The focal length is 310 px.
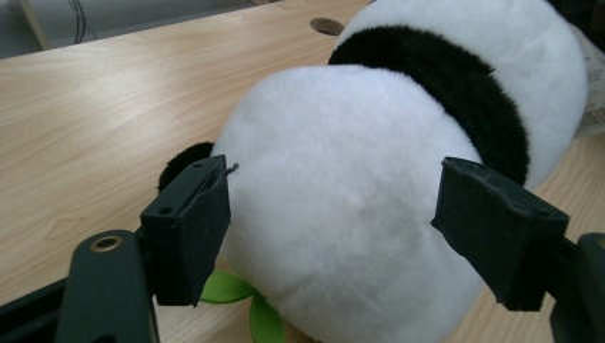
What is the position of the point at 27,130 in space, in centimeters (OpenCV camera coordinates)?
(-19.6, -2.9, 21.9)

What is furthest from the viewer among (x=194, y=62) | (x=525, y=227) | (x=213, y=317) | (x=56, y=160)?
(x=194, y=62)

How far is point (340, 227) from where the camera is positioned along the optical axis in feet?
0.386

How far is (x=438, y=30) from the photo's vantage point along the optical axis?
0.143 meters

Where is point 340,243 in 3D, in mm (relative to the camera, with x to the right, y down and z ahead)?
(14, 27, 117)

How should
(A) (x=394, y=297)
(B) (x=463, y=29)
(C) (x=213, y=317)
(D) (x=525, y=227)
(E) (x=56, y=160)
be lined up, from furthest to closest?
1. (E) (x=56, y=160)
2. (C) (x=213, y=317)
3. (B) (x=463, y=29)
4. (A) (x=394, y=297)
5. (D) (x=525, y=227)

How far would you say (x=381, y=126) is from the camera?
4.85 inches

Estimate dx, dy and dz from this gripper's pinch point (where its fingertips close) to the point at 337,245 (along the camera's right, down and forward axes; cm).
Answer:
(0.4, 2.0, 0.4)

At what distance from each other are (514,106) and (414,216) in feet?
0.244

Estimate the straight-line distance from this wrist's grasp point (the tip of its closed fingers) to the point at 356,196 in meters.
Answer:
0.012

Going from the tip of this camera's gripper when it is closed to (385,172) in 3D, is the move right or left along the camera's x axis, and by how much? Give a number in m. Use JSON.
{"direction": "right", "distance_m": 0.023}

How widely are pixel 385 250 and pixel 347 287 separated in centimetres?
2.1

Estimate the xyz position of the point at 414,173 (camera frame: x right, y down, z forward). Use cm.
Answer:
(4.4, 0.1, 12.1)

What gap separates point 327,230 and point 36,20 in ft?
5.162

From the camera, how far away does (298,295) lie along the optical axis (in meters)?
0.123

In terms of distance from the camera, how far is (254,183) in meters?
0.126

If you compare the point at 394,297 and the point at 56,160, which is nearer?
the point at 394,297

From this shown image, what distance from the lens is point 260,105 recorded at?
13.8 centimetres

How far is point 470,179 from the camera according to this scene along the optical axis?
8.0 cm

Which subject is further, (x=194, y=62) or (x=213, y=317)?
(x=194, y=62)

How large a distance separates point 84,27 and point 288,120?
1.601 m

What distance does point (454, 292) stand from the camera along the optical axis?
0.413ft

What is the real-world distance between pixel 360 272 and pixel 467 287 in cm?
4.9

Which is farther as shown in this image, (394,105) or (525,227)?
(394,105)

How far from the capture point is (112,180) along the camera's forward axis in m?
0.205

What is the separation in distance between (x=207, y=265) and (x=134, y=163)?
0.555 feet

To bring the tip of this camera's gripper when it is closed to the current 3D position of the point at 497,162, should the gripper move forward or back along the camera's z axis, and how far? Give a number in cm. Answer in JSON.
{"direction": "forward", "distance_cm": 2.9}
